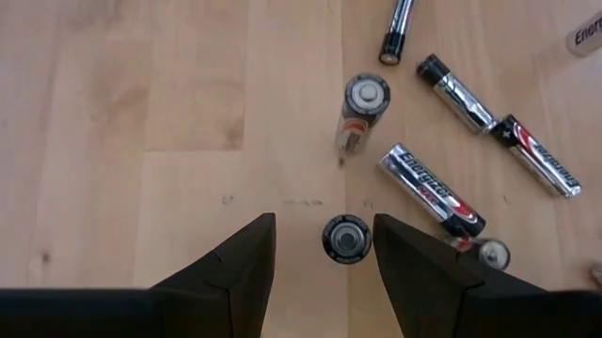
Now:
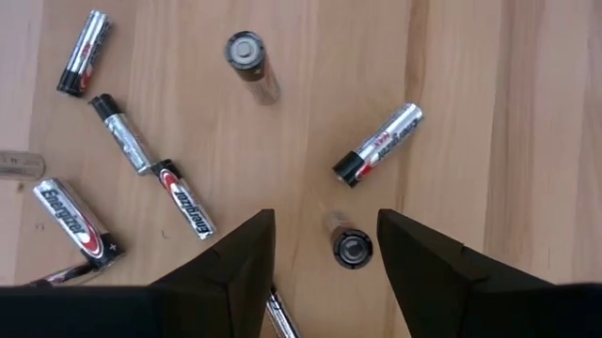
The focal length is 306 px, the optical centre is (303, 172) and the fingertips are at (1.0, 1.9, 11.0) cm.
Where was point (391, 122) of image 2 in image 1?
out of view
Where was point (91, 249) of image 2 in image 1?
[464, 213]
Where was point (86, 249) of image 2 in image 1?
[460, 213]
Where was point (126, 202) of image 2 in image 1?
[458, 168]
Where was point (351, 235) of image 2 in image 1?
out of view
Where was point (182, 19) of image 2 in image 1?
out of view
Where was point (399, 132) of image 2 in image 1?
out of view
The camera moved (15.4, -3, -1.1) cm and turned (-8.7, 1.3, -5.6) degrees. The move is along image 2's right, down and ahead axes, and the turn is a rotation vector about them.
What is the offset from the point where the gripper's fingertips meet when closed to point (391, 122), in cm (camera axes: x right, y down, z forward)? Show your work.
In image 1: out of view, so can't triangulate
Depth ≈ 13.7 cm
Right of the camera = (x - centre x) · depth / focal length = (391 - 303) · 13.7 / 306 = 3.9 cm
Down from the camera = (y - centre y) · depth / focal length = (122 - 172) · 13.7 / 306 = -2.2 cm
Offset = (right, down, depth) - fingertips = (3.9, -2.2, 13.7) - (1.0, 1.9, 11.0) = (2.9, -4.1, 2.7) cm
Is that point where the fingertips would close? no
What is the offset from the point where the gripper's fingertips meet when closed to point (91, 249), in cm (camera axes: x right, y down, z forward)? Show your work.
In image 1: (464, 213)
Lens distortion: small
With the camera's turn undone = (464, 213) rotated by (8.7, -1.3, 5.6) degrees = (451, 181)
Disparity in x = 451 - 91 = 360 px
Pixels from centre = 451 - 303 = 148 px
Depth = (focal length · move right - pixels from centre · move ahead) / disparity = (306 · 15.4 - 148 · (-1.1)) / 360 = (4712.4 - (-162.8)) / 360 = 4875.2 / 360 = 13.5 cm
Right of the camera ≈ -9.5 cm
Down from the camera ≈ 3.5 cm
Offset = (right, down, depth) - fingertips = (-9.5, 3.5, 13.5) - (1.0, 1.9, 11.0) = (-10.5, 1.6, 2.5) cm
Is that point where the fingertips would close? no
